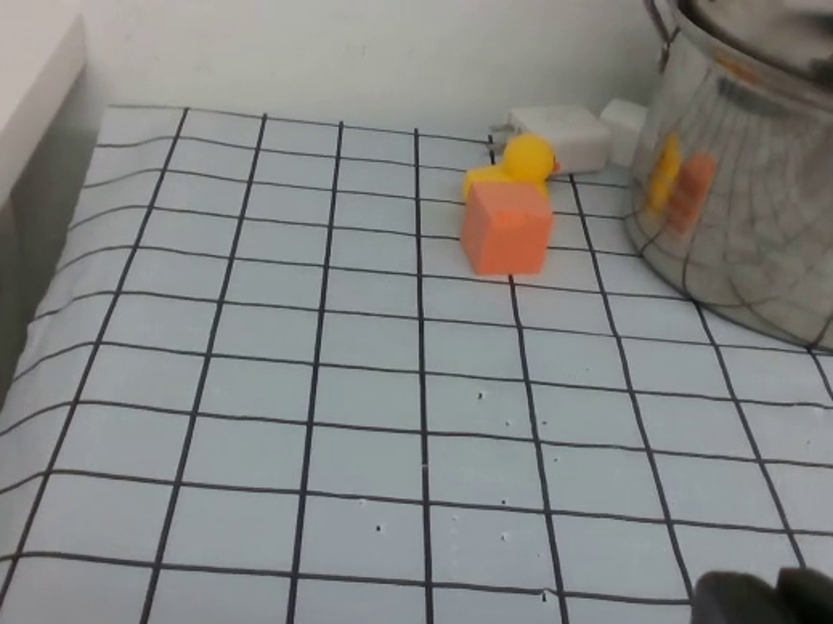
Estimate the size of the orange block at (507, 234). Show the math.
Physical size ≈ 4.7 cm
Endpoints: (507, 183), (507, 273)
Size in the image = 273 − 183 = 90 px
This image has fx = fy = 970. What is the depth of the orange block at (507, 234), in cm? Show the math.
Distance = focal length × physical size ÷ size in the image = 970 × 4.7 ÷ 90 = 50.7 cm
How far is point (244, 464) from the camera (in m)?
0.378
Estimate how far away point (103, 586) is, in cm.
32.6
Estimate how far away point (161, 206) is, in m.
0.523
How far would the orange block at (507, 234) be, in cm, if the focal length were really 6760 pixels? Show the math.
Distance = focal length × physical size ÷ size in the image = 6760 × 4.7 ÷ 90 = 353.0 cm
